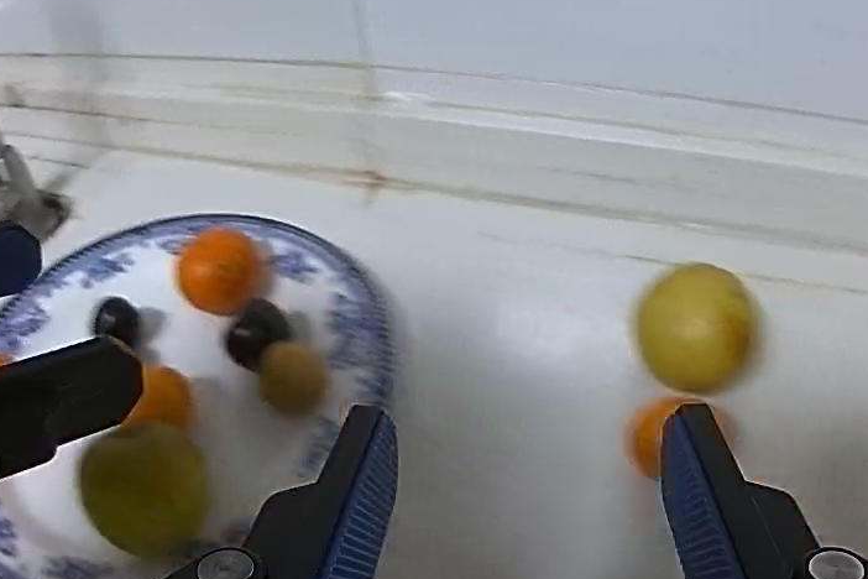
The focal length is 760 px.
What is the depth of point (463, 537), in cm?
24.5
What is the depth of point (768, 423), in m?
0.275
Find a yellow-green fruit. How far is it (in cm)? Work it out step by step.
Location: (699, 319)
Opposite edges: (636, 328), (753, 328)
Size in the image = 753 - 636 = 117 px
Actual size ≈ 4.3 cm
Distance from the camera = focal length · actual size / size in the image = 760 · 4.3 / 117 = 27.9 cm
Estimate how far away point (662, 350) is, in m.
0.271
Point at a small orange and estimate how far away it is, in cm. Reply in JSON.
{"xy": [218, 269], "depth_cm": 31.3}
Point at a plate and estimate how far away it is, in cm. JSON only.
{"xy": [25, 532], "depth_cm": 22.8}
